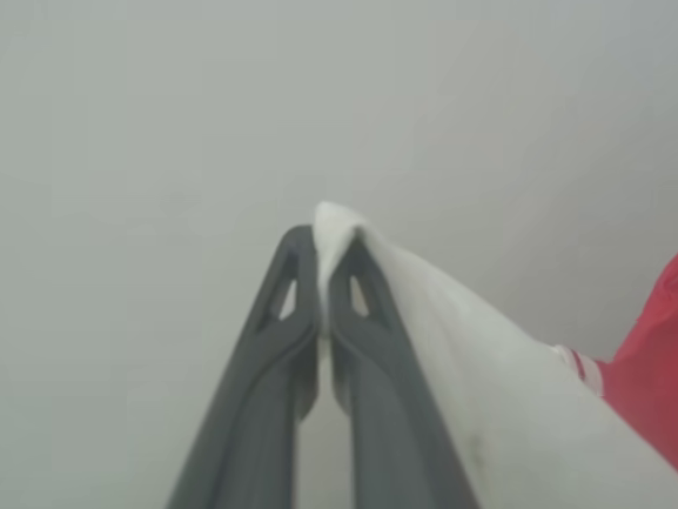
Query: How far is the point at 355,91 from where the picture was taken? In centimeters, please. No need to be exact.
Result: About 45 centimeters from the camera.
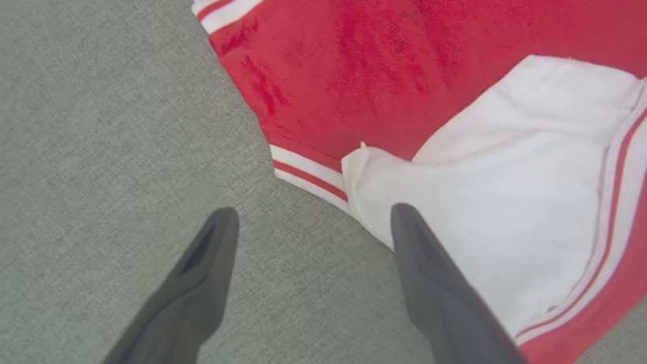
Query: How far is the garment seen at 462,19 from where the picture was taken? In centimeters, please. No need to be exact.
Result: About 19 centimeters from the camera.
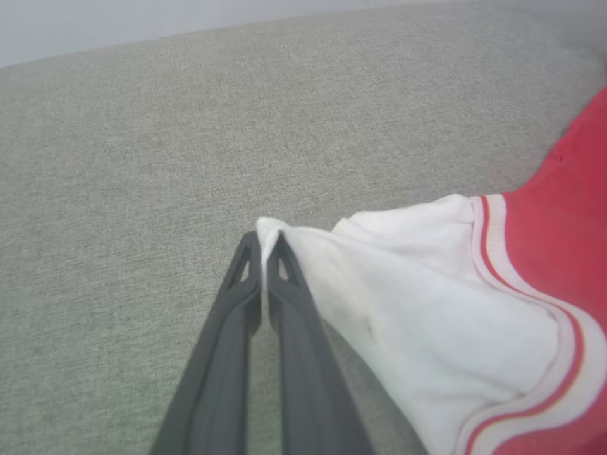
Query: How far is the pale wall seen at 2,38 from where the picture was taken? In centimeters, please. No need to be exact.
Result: About 42 centimeters from the camera.
